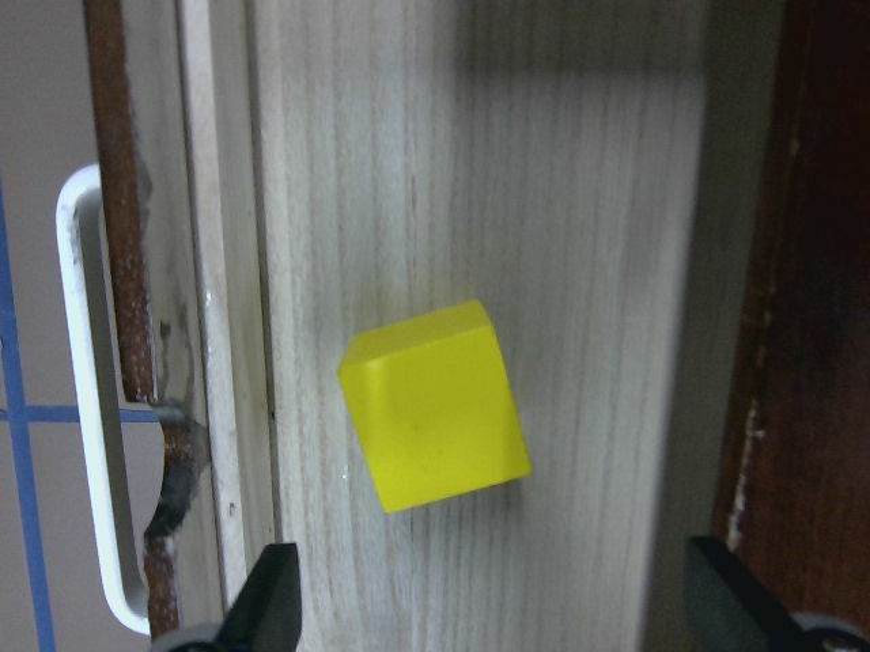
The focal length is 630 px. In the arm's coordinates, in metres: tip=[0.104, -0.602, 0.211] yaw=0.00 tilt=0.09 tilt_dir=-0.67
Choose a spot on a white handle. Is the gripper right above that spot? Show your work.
White handle: at (79, 203)
Where the gripper would land: (470, 490)
Gap right in the picture: about -0.118 m
Gap up in the picture: about 0.092 m
Picture right, in the arm's axes = (cos(yaw), sin(yaw)) = (cos(0.00), sin(0.00)) = (1.000, 0.000)
Picture up, in the arm's axes = (-sin(yaw), cos(yaw)) = (0.000, 1.000)
Move = gap right * picture right + gap up * picture up = -0.118 * (1.000, 0.000) + 0.092 * (0.000, 1.000) = (-0.118, 0.092) m
Goal = tip + move = (0.104, -0.602) + (-0.118, 0.092) = (-0.014, -0.510) m
Distance to move = sqrt((-0.118)^2 + 0.092^2) = 0.150 m
Lined up (within 0.02 m)? 0.150 >= 0.02, so no
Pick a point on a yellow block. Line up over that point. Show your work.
Yellow block: at (424, 379)
Where the gripper would land: (470, 490)
Gap right in the picture: about -0.014 m
Gap up in the picture: about 0.037 m
Picture right, in the arm's axes = (cos(yaw), sin(yaw)) = (cos(0.00), sin(0.00)) = (1.000, 0.000)
Picture up, in the arm's axes = (-sin(yaw), cos(yaw)) = (0.000, 1.000)
Move = gap right * picture right + gap up * picture up = -0.014 * (1.000, 0.000) + 0.037 * (0.000, 1.000) = (-0.014, 0.037) m
Goal = tip + move = (0.104, -0.602) + (-0.014, 0.037) = (0.090, -0.565) m
Distance to move = sqrt((-0.014)^2 + 0.037^2) = 0.040 m
Lined up before the move (within 0.02 m)? 0.040 >= 0.02, so no
